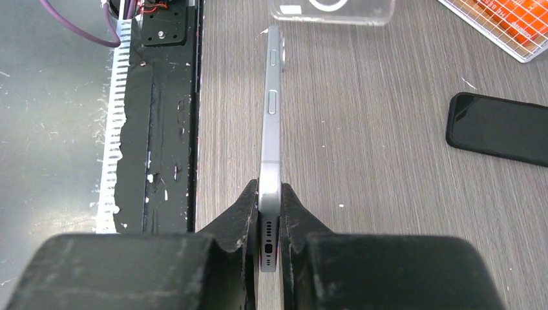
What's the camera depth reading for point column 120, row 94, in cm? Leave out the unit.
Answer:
41.7
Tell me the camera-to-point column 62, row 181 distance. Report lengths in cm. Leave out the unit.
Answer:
39.4
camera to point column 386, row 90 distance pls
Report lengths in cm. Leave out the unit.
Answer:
38.4
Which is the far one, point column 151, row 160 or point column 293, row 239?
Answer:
point column 151, row 160
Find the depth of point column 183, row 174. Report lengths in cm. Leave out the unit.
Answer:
38.4
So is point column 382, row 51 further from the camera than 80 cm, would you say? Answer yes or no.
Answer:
No.
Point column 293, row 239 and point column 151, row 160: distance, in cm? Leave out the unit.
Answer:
36.4
